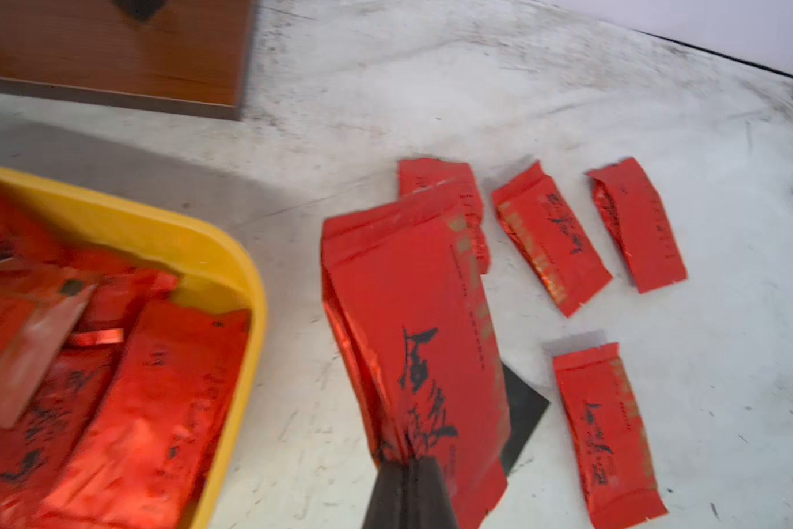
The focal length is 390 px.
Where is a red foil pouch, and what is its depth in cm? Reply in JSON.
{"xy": [540, 223], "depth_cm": 29.6}
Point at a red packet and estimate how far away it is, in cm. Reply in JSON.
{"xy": [598, 399], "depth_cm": 26.6}
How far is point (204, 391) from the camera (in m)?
0.195
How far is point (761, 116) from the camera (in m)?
0.400
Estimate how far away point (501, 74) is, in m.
0.348
